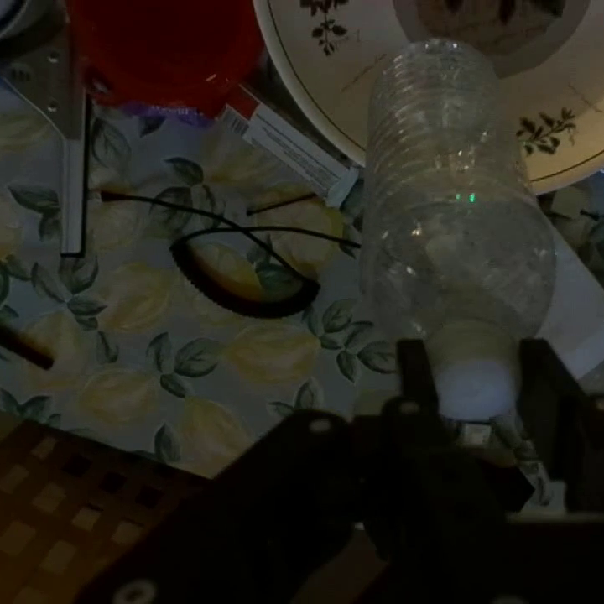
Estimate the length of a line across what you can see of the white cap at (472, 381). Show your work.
Physical size ≈ 2.7 cm
Endpoints: (472, 321), (472, 421)
Size in the image = 421 − 321 = 100 px
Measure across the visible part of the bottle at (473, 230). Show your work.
Physical size ≈ 6.0 cm
Endpoints: (363, 230), (550, 230)
Size in the image = 550 − 363 = 187 px
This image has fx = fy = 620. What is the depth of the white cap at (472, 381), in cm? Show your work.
Depth = focal length × physical size / size in the image = 620 × 2.7 / 100 = 16.7 cm
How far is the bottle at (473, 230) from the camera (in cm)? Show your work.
Depth = focal length × physical size / size in the image = 620 × 6.0 / 187 = 19.9 cm
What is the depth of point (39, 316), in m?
0.59
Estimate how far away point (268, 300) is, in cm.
56.5
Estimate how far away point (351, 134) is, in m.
0.45
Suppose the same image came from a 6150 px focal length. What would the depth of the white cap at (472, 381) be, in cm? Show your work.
Depth = focal length × physical size / size in the image = 6150 × 2.7 / 100 = 166.1 cm
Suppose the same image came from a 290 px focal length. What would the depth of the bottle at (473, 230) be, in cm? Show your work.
Depth = focal length × physical size / size in the image = 290 × 6.0 / 187 = 9.3 cm
